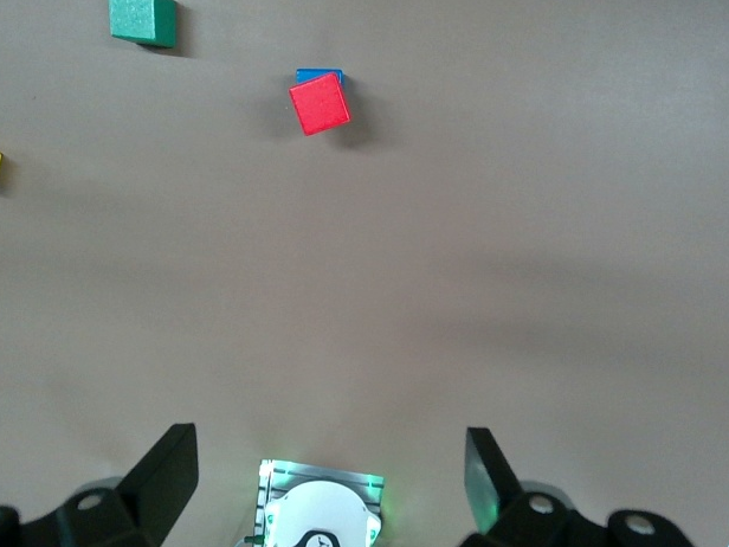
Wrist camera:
Query: How long would a straight line from the red block at <321, 103> to pixel <408, 194> be? Report lengths in cm. Leave out the unit.
Result: 17.1
Query: depth of the red block at <321, 103>
Report lengths in cm. Leave out the unit.
Result: 45.7
Query: From where this photo was taken, how far away is pixel <401, 346>? Report lengths in cm. Leave out the unit.
Result: 64.6
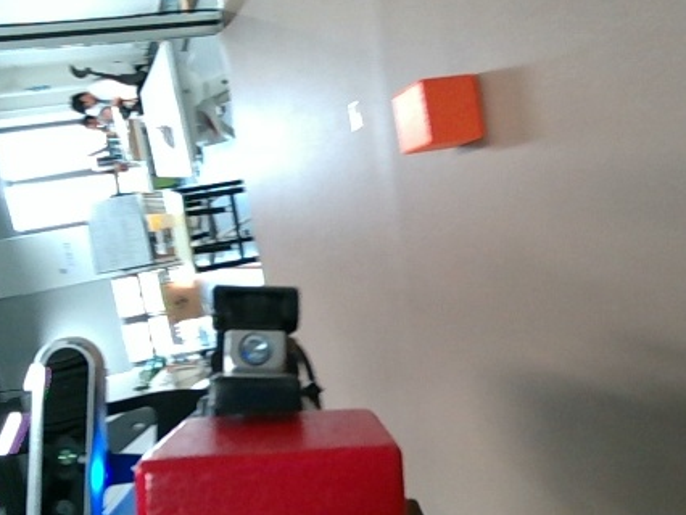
Query: How long would a straight line from pixel <620, 346> to pixel <448, 111> be? Report lengths in cm. Leave out the unit.
Result: 21.4
Query: depth of pixel <614, 337>
Report lengths in cm. Leave out the unit.
Result: 39.4
Query: From where this photo was taken, how far away is pixel <620, 346>? Report lengths in cm. Leave out the unit.
Result: 39.1
